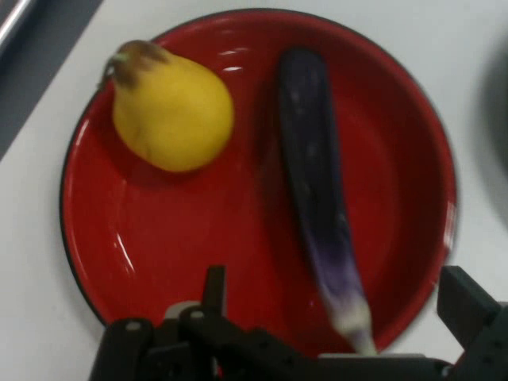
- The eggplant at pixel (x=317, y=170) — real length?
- Approx. 19.4 cm
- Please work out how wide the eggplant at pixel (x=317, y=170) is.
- Approx. 3.1 cm
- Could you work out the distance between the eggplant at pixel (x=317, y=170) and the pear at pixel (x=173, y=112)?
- Approx. 9.9 cm
